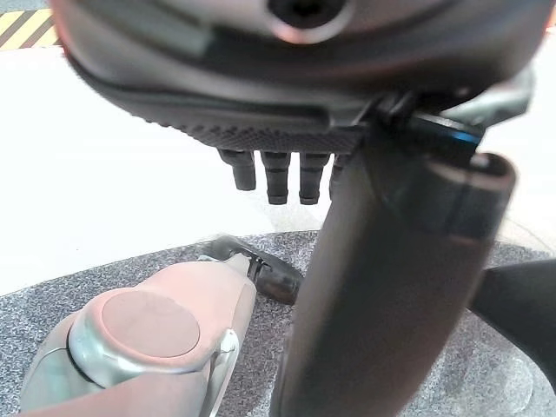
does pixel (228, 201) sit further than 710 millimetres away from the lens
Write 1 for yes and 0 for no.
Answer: 0
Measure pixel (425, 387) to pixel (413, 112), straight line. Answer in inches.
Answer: 24.7 inches
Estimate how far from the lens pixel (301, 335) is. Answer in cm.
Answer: 8.7 centimetres
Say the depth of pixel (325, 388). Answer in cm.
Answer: 9.0 centimetres
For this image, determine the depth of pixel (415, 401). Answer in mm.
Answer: 518 millimetres
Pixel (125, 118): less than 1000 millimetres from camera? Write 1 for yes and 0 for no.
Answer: 1
